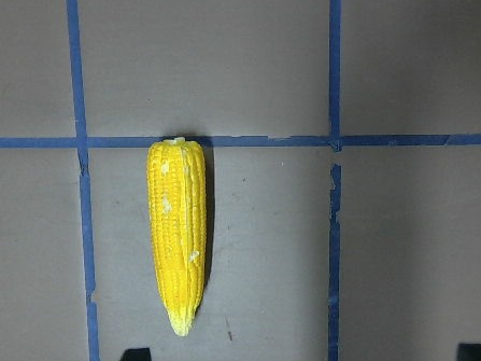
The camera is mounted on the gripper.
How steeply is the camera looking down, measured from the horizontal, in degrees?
approx. 79°
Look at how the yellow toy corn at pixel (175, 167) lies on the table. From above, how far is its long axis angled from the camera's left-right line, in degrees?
approx. 90°
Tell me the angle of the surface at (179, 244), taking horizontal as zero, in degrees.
approx. 10°
